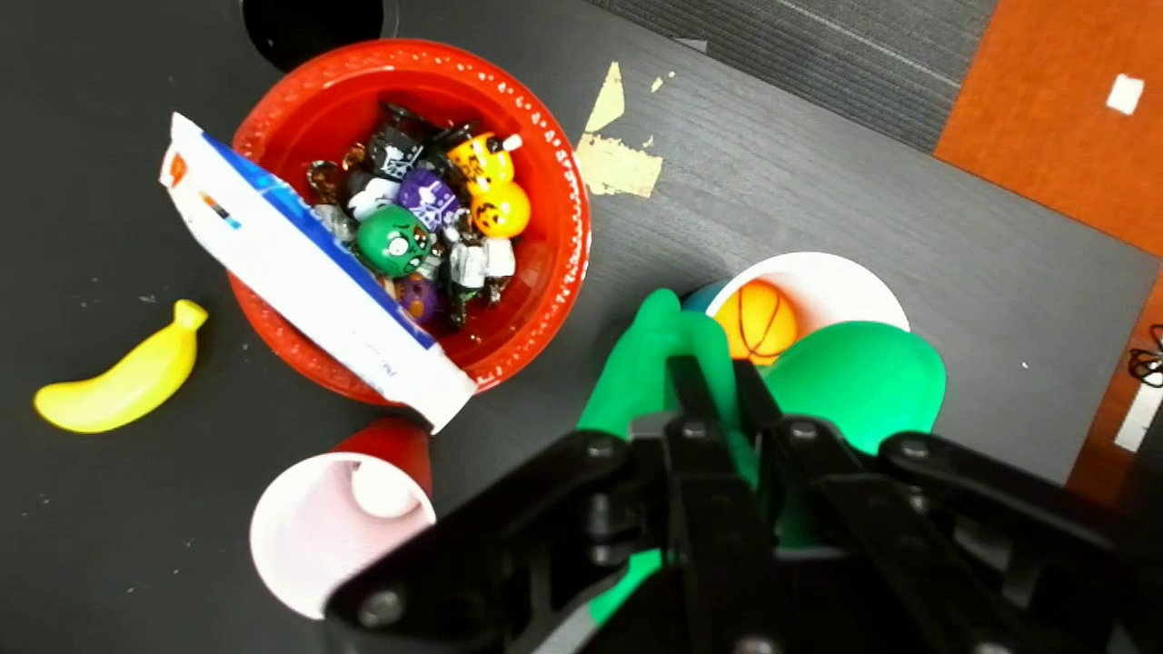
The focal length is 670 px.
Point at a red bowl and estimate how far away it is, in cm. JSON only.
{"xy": [571, 228], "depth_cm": 33.3}
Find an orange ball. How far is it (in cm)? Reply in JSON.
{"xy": [757, 319], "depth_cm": 34.5}
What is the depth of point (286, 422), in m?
0.381
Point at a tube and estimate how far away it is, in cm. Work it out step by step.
Position in the image: (304, 273)
Endpoints: (168, 147), (460, 409)
Span in the image = √((460 - 168)² + (409 - 147)²) = 392 px
Physical span ≈ 17.6 cm
Depth = focal length · physical span / span in the image = 670 · 17.6 / 392 = 30.1 cm
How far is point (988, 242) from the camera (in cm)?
41.0
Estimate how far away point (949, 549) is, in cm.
8.8
